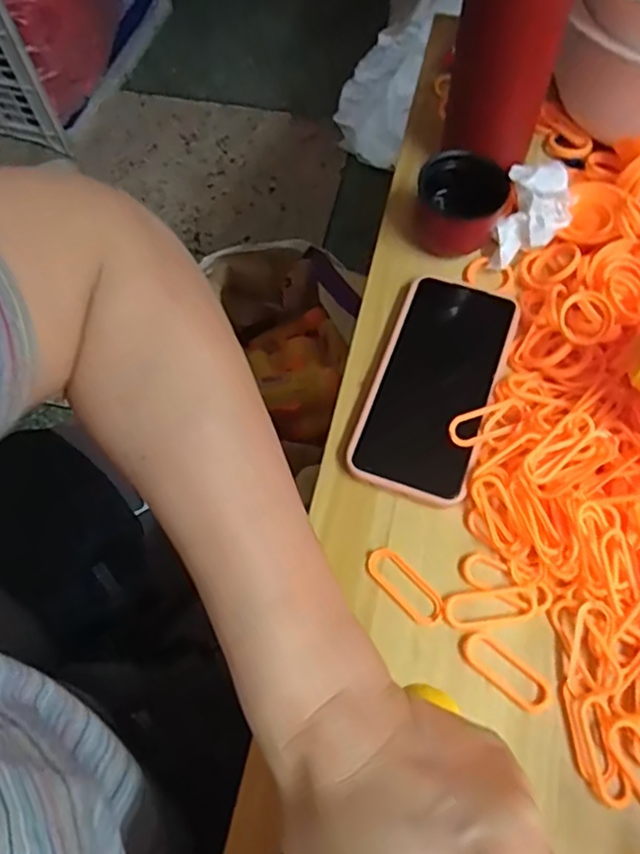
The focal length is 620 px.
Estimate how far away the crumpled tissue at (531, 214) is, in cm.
46.6
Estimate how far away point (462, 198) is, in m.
0.431
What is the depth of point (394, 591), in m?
0.373
